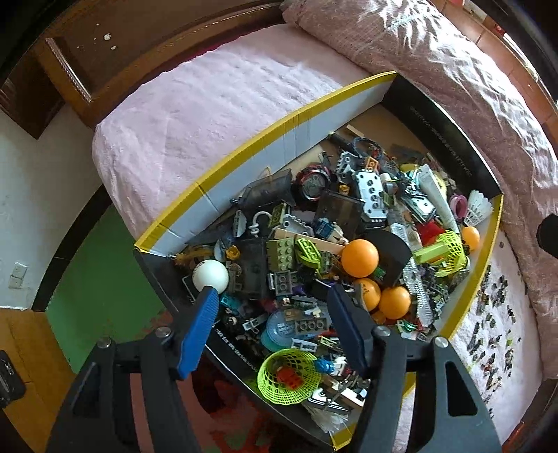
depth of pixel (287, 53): 36.8 centimetres.
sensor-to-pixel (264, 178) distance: 24.6 centimetres.
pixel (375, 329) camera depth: 7.3 centimetres.
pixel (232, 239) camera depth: 22.4 centimetres.
